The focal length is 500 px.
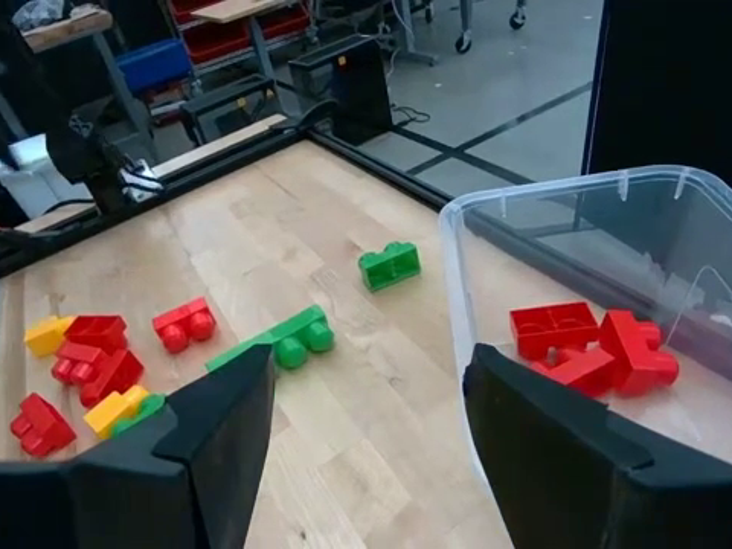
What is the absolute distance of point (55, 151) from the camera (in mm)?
681

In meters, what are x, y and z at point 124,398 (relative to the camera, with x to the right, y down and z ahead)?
(-0.232, 0.119, 0.452)

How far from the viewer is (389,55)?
4029 millimetres

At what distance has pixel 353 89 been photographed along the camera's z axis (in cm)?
277.6

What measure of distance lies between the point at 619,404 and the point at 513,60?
11.750 feet

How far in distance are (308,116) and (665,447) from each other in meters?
0.93

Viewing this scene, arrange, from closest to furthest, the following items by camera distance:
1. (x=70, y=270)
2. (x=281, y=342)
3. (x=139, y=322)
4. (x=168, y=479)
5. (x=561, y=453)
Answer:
(x=168, y=479), (x=561, y=453), (x=281, y=342), (x=139, y=322), (x=70, y=270)

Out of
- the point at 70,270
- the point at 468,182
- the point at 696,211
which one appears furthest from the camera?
the point at 468,182

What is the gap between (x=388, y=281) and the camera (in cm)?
55.4

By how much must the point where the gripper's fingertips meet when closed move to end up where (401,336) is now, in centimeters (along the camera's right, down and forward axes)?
(3.2, 4.2, 38.3)

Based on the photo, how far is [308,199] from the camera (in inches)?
29.39

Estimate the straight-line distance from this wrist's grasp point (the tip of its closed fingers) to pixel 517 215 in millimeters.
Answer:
315

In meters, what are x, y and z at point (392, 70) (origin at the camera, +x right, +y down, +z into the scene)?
(0.197, -1.584, 3.857)

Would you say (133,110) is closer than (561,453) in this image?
No

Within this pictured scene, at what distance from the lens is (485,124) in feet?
9.20

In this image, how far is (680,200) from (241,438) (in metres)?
0.39

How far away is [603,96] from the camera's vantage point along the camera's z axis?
1.58m

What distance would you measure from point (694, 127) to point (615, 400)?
1245 millimetres

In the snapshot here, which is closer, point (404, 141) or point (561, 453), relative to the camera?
point (561, 453)

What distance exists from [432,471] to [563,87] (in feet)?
10.08

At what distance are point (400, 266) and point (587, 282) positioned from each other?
18.6 cm

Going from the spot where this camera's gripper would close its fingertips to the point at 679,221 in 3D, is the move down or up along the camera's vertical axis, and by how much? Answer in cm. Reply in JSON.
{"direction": "up", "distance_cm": 5.7}

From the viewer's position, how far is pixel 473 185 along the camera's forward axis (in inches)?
91.49

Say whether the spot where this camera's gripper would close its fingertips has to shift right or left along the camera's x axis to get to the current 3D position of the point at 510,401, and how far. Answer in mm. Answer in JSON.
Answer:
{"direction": "right", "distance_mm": 23}

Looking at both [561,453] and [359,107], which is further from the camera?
[359,107]

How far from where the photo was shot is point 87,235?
30.94 inches

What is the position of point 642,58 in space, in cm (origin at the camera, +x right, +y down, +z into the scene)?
(75.1, -58.9, 140.1)
